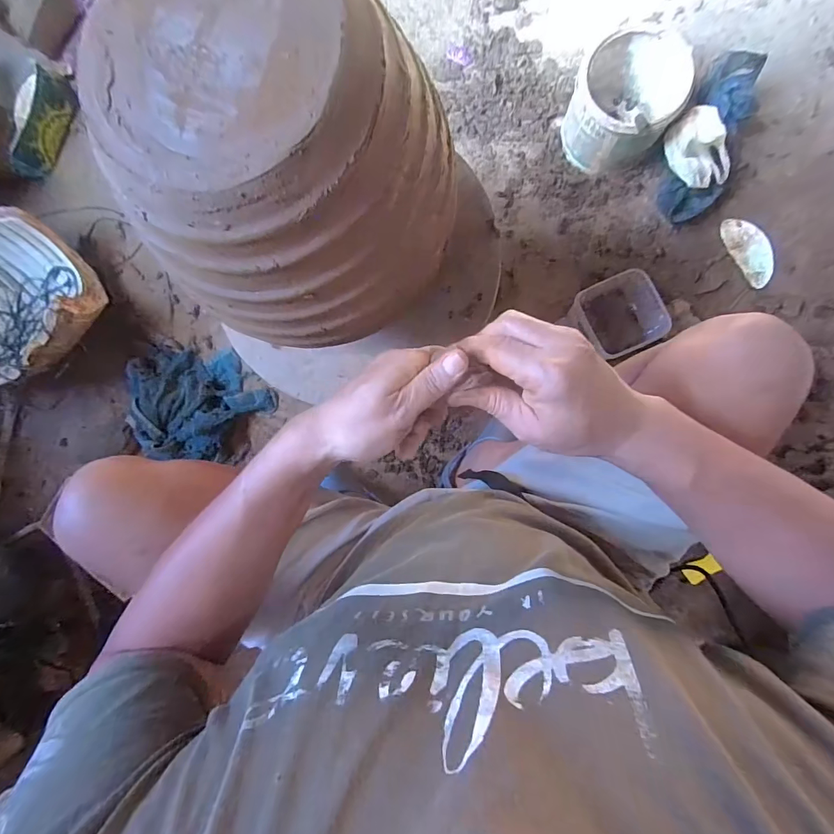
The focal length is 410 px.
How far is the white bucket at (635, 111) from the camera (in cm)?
73.1
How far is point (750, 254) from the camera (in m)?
0.744
